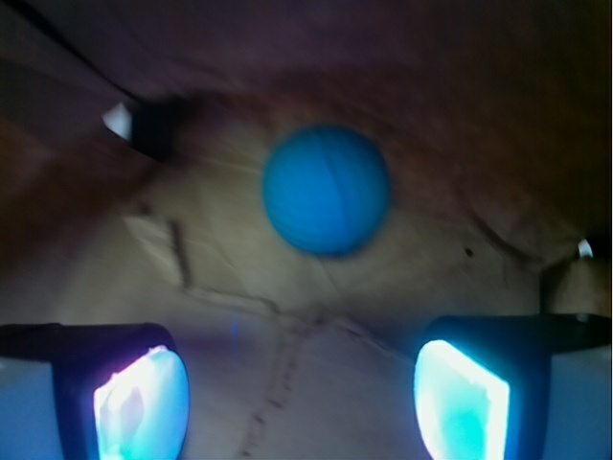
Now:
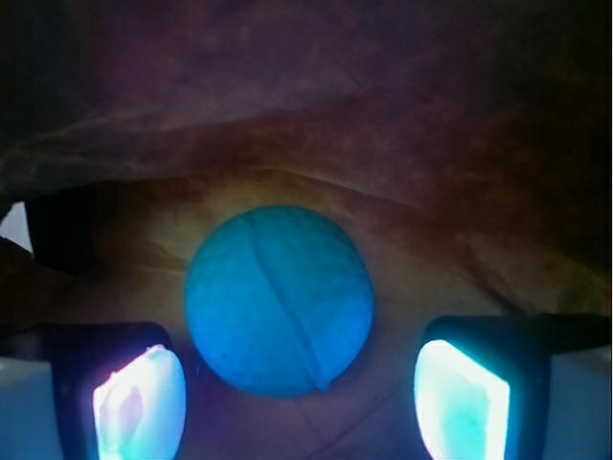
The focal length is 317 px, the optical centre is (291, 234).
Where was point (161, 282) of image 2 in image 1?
[227, 172]
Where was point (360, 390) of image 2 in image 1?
[367, 263]
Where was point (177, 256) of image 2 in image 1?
[241, 153]
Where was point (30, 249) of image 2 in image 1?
[122, 133]
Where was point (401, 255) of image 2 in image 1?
[411, 174]
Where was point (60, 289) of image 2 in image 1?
[145, 169]
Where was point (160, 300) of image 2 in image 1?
[226, 185]
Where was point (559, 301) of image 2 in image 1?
[517, 222]
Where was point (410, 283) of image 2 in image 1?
[413, 196]
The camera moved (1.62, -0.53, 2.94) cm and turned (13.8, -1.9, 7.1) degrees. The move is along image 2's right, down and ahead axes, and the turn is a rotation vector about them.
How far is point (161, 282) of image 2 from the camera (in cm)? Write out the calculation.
Match in image 1: (227, 172)
Lens distortion: small
Corrected for the turn = (227, 172) rotated by (-13.8, 1.9, -7.1) degrees = (236, 257)
Shift in x = 236 − 161 = 75 px
Pixels from centre = 236 − 291 = -55 px
Depth = (focal length × move right − pixels from centre × move ahead) / shift = (317 × 1.62 − (-55) × 2.94) / 75 = (513.54 − (-161.7)) / 75 = 675.24 / 75 = 9.0 cm
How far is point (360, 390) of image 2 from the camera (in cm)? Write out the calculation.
Match in image 1: (367, 263)
Lens distortion: small
Corrected for the turn = (367, 263) rotated by (-13.8, 1.9, -7.1) degrees = (390, 333)
Shift in y = 333 − 390 = -57 px
Pixels from centre = 333 − 234 = 99 px
Depth = (focal length × move down − pixels from centre × move ahead) / shift = (317 × (-0.53) − 99 × 2.94) / (-57) = (-168.01 − 291.06) / (-57) = -459.07 / (-57) = 8.1 cm
